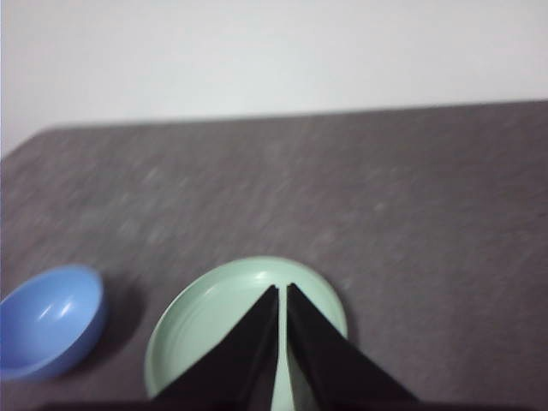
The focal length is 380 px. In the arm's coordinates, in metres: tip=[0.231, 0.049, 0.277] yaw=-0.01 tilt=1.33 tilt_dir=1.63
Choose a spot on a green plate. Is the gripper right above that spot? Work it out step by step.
Green plate: at (214, 324)
Spot straight below the gripper: below the image
Offset right in the image ≈ -0.132 m
Offset up in the image ≈ 0.184 m
Image right, in the arm's axes = (cos(yaw), sin(yaw)) = (cos(-0.01), sin(-0.01)) = (1.000, -0.010)
Image up, in the arm's axes = (-sin(yaw), cos(yaw)) = (0.010, 1.000)
Move = offset right · image right + offset up · image up = -0.132 · (1.000, -0.010) + 0.184 · (0.010, 1.000) = (-0.130, 0.185) m
Goal = tip + move = (0.231, 0.049) + (-0.130, 0.185) = (0.101, 0.234) m
Distance to move = √((-0.130)² + 0.185²) = 0.226 m
Lined up (within 0.02 m)? 0.226 ≥ 0.02, so no
